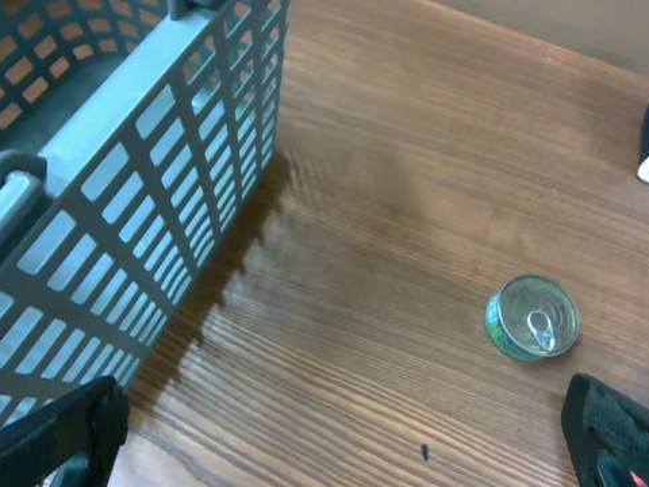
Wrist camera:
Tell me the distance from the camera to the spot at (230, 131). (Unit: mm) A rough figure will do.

288

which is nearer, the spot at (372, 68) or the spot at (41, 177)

spot at (41, 177)

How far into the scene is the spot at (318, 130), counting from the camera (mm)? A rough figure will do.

492

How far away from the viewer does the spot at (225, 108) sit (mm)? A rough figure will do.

265

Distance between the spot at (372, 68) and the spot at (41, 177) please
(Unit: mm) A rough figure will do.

467

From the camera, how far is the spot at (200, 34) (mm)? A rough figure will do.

172

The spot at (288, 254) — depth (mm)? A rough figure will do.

429

